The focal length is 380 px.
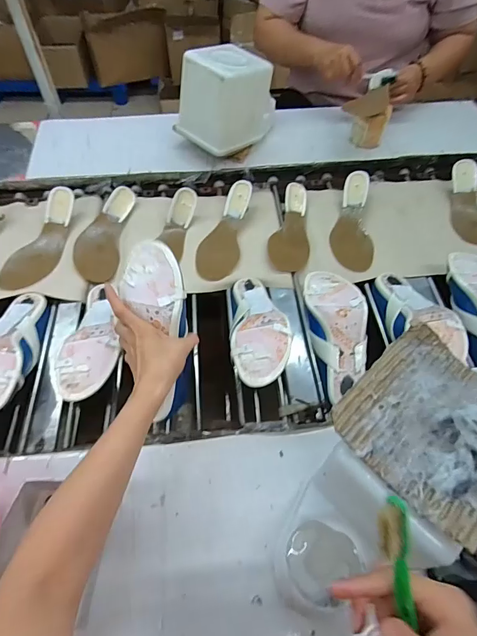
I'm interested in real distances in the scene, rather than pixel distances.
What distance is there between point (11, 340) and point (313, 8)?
1102 millimetres

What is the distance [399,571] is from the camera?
253 millimetres

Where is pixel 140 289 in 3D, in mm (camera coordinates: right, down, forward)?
(-131, -38, 513)

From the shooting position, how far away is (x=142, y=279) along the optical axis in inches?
20.35

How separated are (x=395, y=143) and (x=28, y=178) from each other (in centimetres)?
93.6

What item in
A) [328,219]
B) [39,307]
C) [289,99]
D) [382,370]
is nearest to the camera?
[382,370]

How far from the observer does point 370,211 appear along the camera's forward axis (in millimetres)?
907

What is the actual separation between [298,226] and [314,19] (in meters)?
0.636

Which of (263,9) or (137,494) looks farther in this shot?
(263,9)

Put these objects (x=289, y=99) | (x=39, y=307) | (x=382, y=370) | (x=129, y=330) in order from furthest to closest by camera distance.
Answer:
1. (x=289, y=99)
2. (x=39, y=307)
3. (x=129, y=330)
4. (x=382, y=370)

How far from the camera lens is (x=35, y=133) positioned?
0.986 meters

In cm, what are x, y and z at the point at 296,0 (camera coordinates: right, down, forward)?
(15.3, -84.1, 101.8)

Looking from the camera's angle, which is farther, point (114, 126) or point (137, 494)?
point (114, 126)

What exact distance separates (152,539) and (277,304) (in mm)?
427

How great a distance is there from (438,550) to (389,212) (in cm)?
72.6

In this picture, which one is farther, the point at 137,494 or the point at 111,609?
the point at 137,494

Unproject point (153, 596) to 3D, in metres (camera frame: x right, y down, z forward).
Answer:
(-0.096, 0.315, 0.435)

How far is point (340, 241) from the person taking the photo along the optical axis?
831 millimetres

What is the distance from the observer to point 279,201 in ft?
2.967

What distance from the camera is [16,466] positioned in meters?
0.515

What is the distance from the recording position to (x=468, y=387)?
403 mm

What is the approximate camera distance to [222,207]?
2.831ft

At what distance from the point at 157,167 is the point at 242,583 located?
0.844 m
